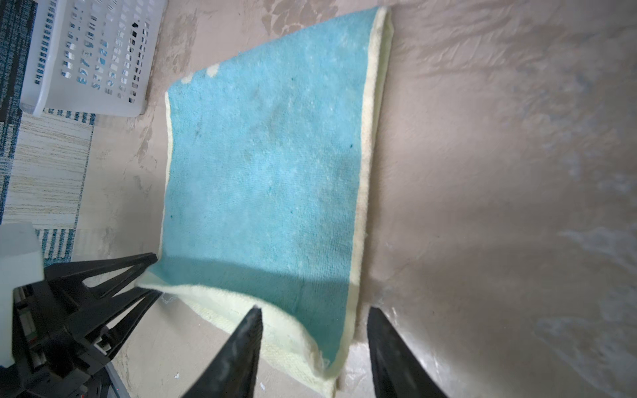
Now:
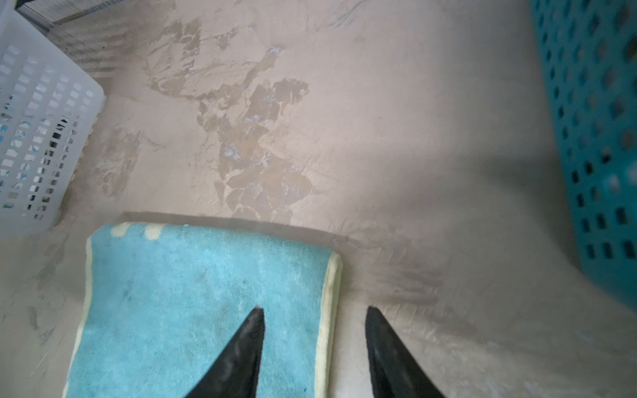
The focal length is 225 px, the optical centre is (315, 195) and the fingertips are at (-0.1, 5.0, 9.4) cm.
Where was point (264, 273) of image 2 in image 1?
[311, 59]
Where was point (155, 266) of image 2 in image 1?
[217, 101]
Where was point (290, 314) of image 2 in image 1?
[336, 87]
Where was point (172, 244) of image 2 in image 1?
[229, 73]
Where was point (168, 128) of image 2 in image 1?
out of view
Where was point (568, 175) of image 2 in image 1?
out of view
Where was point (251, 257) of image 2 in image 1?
[298, 48]
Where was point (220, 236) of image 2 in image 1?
[269, 44]
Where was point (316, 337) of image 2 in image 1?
[363, 86]
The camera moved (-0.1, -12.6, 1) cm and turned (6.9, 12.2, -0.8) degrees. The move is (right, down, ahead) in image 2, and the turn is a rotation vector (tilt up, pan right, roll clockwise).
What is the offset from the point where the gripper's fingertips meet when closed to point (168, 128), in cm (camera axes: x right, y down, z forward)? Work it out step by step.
Match in image 1: out of view, so can't triangulate
Depth by eye ≈ 25.3 cm
Right of the camera ≈ -16.5 cm
Down from the camera ≈ -7.2 cm
From the fingertips = (right, down, depth) − fingertips = (-16.5, -7.2, 25.3) − (-0.1, 5.0, 9.4) = (-16.4, -12.2, 15.9) cm
Between the fingers? no
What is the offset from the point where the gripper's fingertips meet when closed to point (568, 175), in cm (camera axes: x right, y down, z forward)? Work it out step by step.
Match in image 1: out of view, so can't triangulate
Depth by eye ≈ 11.2 cm
Right of the camera = (x − centre x) × depth / focal length = (568 − 315) × 11.2 / 225 = 12.6 cm
Down from the camera = (y − centre y) × depth / focal length = (175 − 195) × 11.2 / 225 = -1.0 cm
From the fingertips = (right, down, depth) − fingertips = (12.6, -1.0, 11.2) − (-0.1, 5.0, 9.4) = (12.7, -6.0, 1.8) cm
Between the fingers? no
